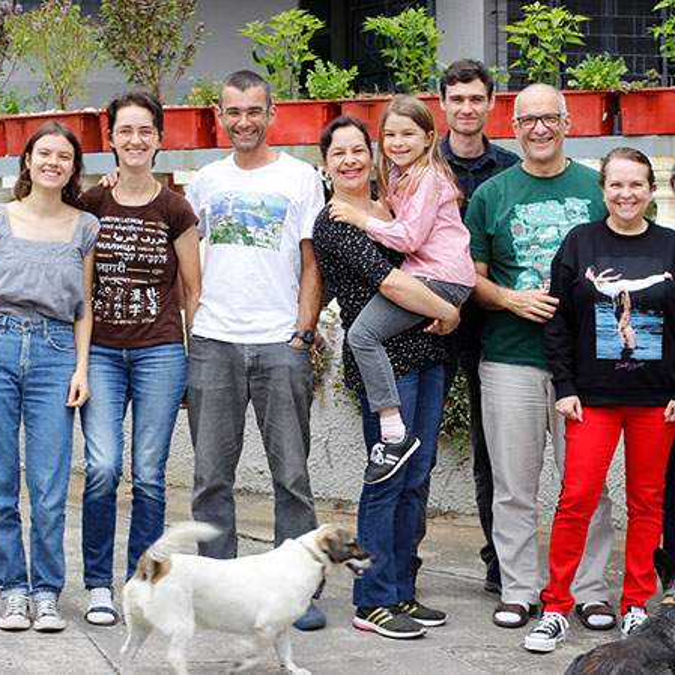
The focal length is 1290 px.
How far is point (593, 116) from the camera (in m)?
6.258
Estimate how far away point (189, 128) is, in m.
6.836
